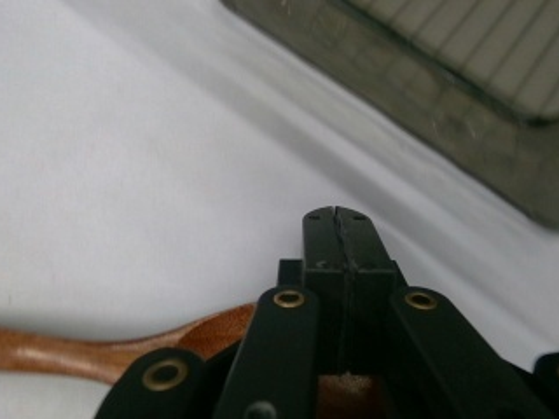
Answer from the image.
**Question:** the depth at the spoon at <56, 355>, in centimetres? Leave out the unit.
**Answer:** 8.6

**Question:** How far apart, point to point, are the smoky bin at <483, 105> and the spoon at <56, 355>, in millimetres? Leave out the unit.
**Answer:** 119

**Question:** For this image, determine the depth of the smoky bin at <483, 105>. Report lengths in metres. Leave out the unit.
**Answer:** 0.096

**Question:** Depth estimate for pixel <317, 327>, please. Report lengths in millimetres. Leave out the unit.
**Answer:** 61

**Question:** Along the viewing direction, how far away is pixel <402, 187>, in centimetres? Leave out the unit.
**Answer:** 11.8

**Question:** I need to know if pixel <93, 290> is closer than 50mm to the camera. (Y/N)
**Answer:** N

